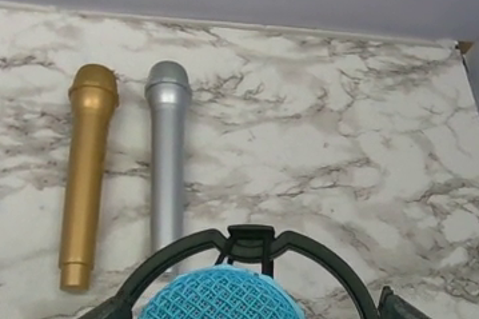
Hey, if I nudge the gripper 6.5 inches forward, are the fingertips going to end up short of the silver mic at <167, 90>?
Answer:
Yes
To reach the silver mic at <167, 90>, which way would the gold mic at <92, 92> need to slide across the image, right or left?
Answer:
Right
